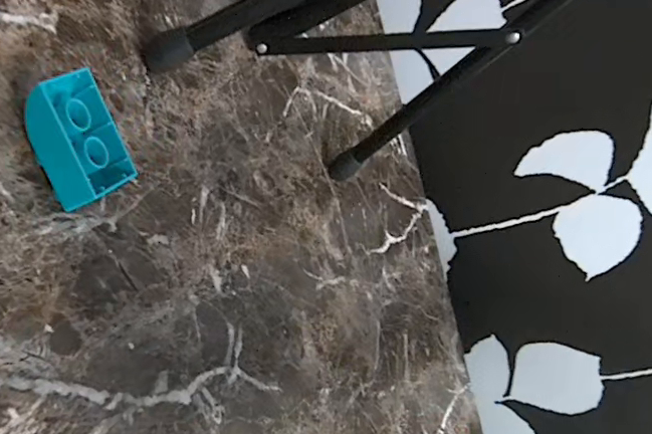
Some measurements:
(1) So the gripper opens to 0.7 inches. Is the blue brick at <84, 160> narrow enough for it? True or false?
Solution: false
(2) Left or right: in which direction does the blue brick at <84, 160> need to move to be horizontally centred, with the camera kept still?
Solution: right
